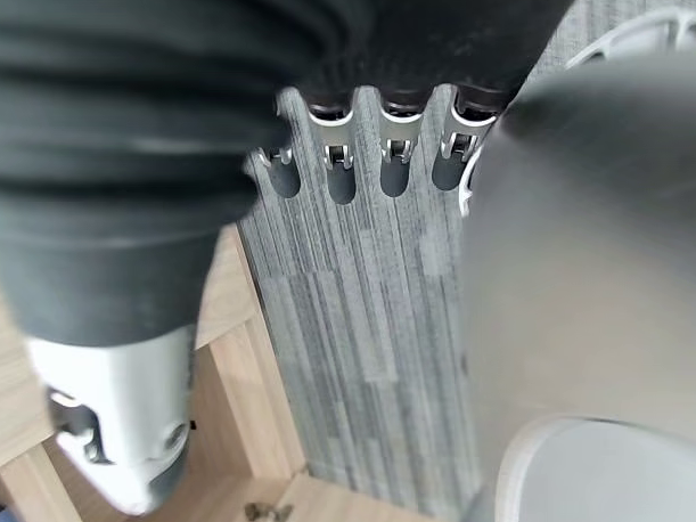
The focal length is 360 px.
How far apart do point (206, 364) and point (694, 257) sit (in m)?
0.848

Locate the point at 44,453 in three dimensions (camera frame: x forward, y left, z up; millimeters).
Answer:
(382, 346, -219)

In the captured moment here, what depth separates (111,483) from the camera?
72mm

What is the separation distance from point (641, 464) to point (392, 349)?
0.665 metres

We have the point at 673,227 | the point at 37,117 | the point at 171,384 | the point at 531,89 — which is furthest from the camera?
the point at 531,89

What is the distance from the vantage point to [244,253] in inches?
30.23

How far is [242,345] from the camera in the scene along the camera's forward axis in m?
0.756

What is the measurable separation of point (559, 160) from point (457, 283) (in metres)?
0.569

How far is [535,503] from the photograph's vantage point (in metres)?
0.107

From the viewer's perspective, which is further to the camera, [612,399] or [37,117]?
[612,399]

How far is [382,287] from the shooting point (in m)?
0.706

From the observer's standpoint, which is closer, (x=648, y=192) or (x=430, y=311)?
(x=648, y=192)

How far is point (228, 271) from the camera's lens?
71.7 centimetres

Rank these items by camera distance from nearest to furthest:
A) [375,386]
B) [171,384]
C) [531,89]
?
[171,384]
[531,89]
[375,386]

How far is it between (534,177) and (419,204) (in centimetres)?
52.9

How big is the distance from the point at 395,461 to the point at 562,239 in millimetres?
850

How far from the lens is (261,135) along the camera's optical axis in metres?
0.064

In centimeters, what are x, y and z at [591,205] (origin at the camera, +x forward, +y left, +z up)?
(10.3, -6.6, 1.5)

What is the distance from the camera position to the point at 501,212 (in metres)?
0.127

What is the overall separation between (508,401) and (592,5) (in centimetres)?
61.3

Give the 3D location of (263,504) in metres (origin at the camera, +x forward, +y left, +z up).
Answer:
(0.763, 0.185, -0.533)

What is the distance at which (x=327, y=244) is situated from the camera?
710mm

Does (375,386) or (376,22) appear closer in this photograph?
(376,22)
